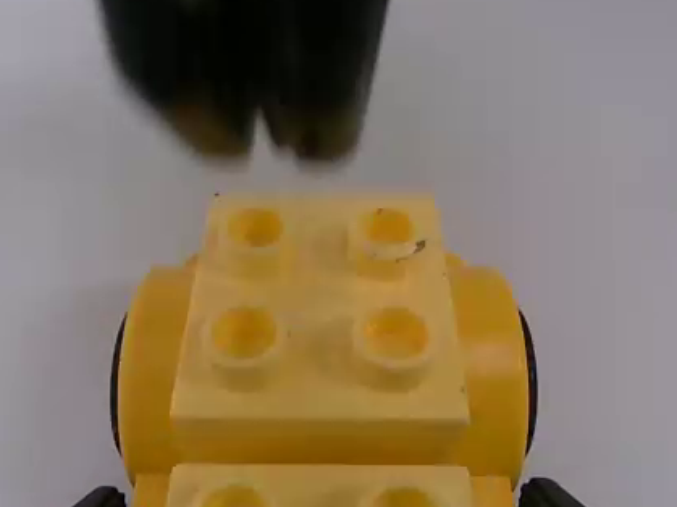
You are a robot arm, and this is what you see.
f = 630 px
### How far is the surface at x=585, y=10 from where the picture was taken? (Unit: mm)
~197 mm

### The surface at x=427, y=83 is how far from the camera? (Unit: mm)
~172 mm

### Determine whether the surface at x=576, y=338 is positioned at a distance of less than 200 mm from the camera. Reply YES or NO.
YES

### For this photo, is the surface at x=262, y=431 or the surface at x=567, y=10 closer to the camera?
the surface at x=262, y=431

